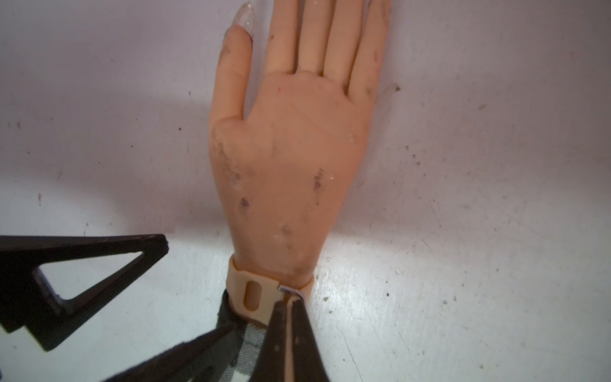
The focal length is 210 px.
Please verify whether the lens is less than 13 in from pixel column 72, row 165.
yes
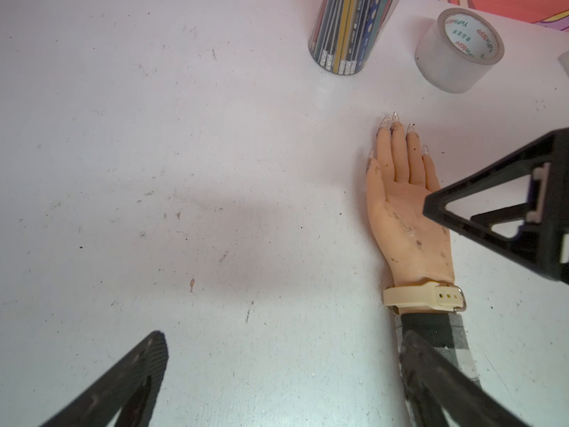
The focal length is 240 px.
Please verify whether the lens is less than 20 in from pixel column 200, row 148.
yes
